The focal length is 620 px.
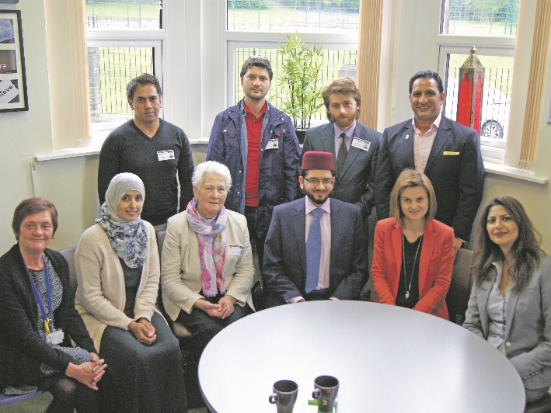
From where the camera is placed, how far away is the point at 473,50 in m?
4.02

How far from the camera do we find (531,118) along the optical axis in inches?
143

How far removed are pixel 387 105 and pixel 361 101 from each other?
216 mm

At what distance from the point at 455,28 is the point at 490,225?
1.95m

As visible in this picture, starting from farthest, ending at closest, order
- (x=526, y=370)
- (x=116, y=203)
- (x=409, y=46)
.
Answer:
(x=409, y=46)
(x=116, y=203)
(x=526, y=370)

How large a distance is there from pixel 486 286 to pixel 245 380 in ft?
4.30

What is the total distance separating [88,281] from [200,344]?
2.22 feet

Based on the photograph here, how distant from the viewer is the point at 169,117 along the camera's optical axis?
15.4ft

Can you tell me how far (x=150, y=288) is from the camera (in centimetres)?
336

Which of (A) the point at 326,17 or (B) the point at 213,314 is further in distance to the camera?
(A) the point at 326,17

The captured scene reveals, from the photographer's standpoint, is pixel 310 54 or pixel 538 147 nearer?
pixel 538 147

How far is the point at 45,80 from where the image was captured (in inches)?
151

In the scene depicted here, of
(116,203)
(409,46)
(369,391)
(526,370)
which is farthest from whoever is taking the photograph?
(409,46)

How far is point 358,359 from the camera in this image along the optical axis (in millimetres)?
2365

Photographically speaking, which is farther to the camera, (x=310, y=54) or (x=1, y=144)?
(x=310, y=54)

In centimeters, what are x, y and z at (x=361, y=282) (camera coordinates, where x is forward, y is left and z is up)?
(346, -48, -43)

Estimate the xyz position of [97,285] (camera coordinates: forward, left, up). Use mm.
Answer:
(3195, 918, -407)

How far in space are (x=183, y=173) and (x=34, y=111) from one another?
100 cm

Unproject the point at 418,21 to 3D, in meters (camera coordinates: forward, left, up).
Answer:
(4.32, -1.00, 1.30)

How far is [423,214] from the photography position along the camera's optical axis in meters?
3.28

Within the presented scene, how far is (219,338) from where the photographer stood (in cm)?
255

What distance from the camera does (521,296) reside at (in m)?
2.74

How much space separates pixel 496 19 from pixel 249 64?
65.1 inches
